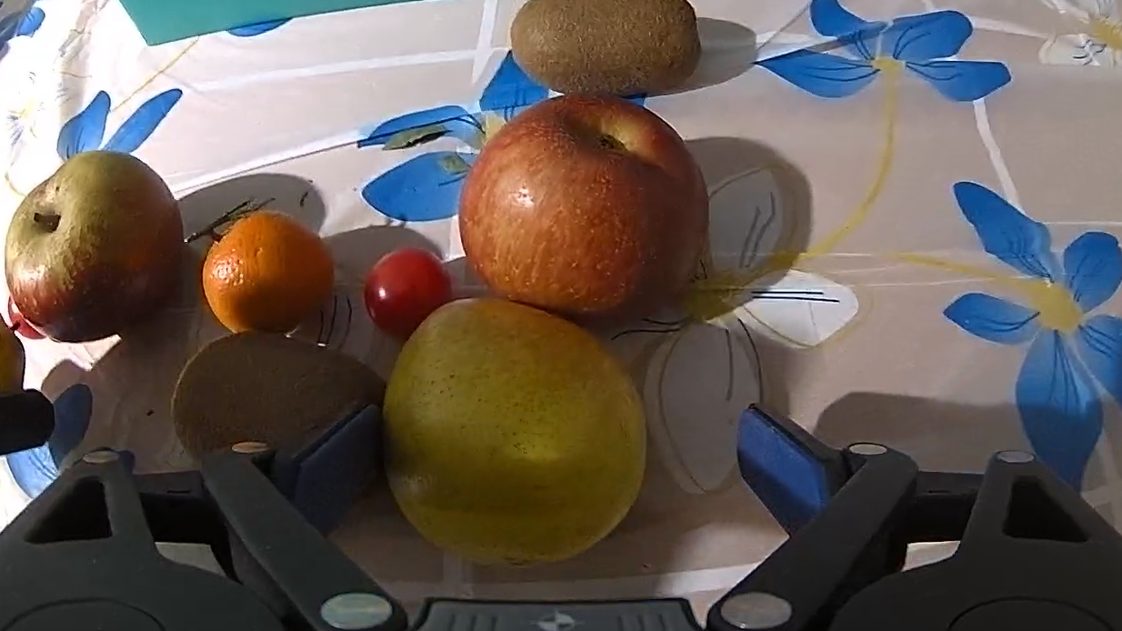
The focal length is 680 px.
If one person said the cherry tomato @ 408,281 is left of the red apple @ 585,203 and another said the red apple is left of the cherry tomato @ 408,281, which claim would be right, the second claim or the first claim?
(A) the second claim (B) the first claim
B
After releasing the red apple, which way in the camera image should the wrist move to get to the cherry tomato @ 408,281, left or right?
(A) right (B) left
B
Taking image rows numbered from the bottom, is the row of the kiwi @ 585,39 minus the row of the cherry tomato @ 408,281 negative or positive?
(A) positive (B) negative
A
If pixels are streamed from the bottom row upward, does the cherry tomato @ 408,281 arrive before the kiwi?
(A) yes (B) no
A
